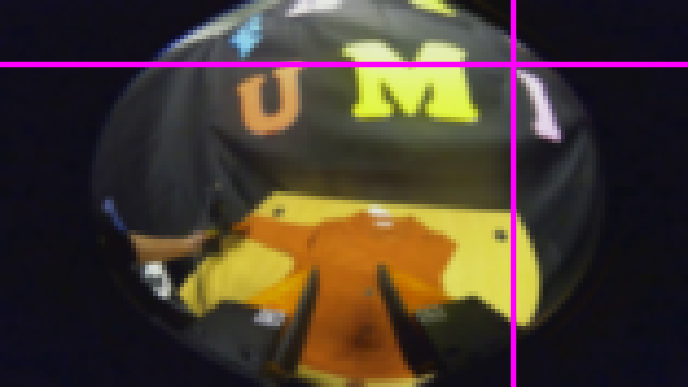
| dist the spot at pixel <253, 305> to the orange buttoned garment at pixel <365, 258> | 39.9 centimetres |
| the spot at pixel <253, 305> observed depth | 7.7 centimetres |
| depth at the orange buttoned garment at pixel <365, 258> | 44.3 centimetres |
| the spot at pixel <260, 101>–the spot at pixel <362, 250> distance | 66.0 centimetres |
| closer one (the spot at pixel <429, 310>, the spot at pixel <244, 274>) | the spot at pixel <429, 310> |
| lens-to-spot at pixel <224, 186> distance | 72.9 centimetres |
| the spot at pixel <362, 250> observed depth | 46.9 centimetres |
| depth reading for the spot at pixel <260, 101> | 47.1 centimetres |
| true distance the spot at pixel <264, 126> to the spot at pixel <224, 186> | 44.2 centimetres |
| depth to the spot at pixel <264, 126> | 53.7 centimetres |
